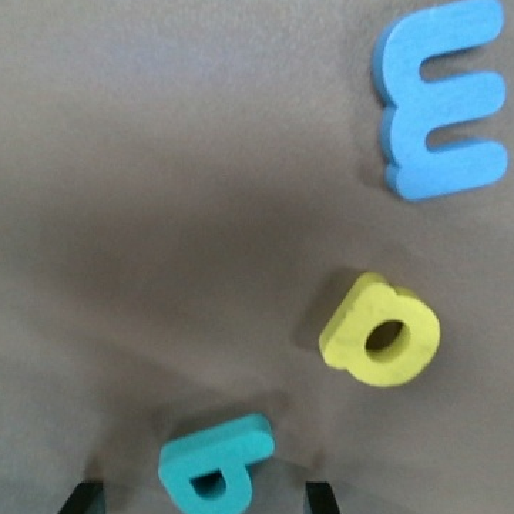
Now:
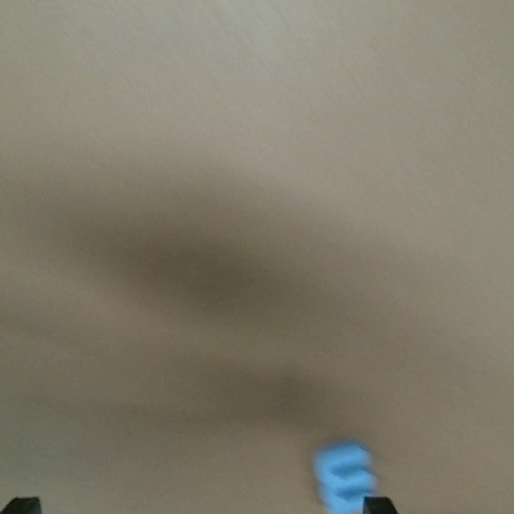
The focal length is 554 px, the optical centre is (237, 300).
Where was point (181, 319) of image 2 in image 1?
out of view
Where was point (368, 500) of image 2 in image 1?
on the gripper
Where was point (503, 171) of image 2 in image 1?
out of view
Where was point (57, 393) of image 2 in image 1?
out of view
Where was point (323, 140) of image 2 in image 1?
out of view
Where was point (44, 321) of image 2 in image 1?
out of view
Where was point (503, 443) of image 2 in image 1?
out of view
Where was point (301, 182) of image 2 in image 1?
out of view
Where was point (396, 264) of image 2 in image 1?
out of view
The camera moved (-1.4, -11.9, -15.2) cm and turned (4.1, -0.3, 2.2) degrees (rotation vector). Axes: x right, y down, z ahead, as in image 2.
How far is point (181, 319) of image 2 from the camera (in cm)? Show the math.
In image 1: out of view, so can't triangulate
Depth ≈ 24.3 cm
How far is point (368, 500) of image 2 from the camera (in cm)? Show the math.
In image 1: it moves with the camera, so can't triangulate
Depth ≈ 14.6 cm
